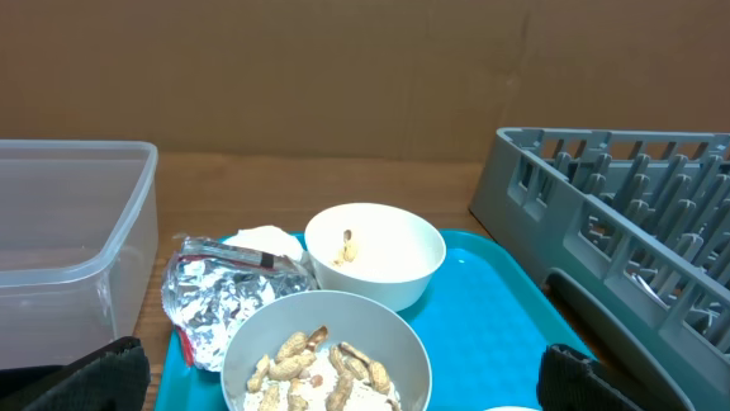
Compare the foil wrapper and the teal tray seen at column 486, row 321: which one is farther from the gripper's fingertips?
The teal tray.
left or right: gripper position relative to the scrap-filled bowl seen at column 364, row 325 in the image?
Left.
